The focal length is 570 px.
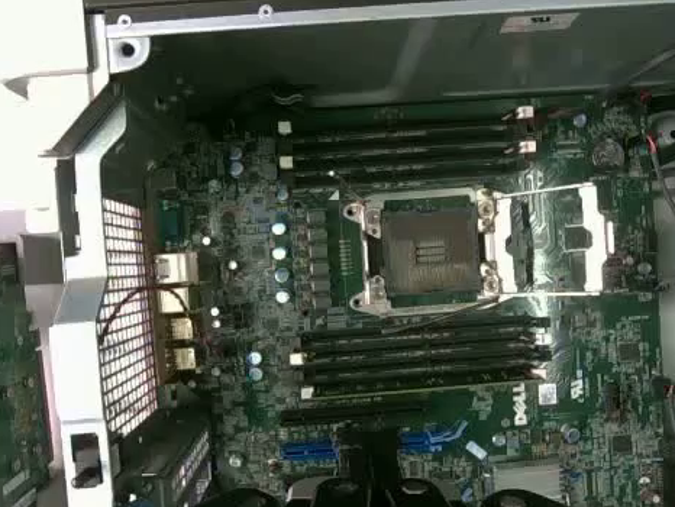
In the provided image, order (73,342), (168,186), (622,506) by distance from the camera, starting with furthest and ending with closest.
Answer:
(622,506) > (168,186) > (73,342)

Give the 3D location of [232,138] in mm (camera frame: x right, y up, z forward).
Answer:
(-64, 70, 351)

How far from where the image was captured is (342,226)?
0.351 m

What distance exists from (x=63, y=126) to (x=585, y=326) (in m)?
0.307

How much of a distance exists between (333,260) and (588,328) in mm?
164

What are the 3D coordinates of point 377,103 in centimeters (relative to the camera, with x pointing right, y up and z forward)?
(2.4, 9.1, 34.9)

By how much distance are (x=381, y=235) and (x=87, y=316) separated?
0.190 metres

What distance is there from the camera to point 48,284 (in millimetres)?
350

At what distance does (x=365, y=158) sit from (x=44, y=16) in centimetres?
19.4

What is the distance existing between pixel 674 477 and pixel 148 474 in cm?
31.7

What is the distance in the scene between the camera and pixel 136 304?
0.289 metres

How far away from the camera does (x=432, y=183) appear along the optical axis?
35.2 cm

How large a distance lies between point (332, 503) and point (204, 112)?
279mm

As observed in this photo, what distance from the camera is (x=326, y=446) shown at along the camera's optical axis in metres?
0.344

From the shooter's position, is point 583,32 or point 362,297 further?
point 362,297

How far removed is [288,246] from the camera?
34.9cm

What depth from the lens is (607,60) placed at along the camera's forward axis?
11.77 inches

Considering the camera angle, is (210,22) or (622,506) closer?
(210,22)

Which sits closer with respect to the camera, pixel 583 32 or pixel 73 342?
pixel 73 342

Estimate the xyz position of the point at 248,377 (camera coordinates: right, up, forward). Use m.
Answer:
(-0.055, -0.076, 0.348)

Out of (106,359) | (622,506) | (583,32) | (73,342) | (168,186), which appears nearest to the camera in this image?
(73,342)

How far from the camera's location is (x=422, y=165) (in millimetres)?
352

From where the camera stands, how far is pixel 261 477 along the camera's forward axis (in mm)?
348
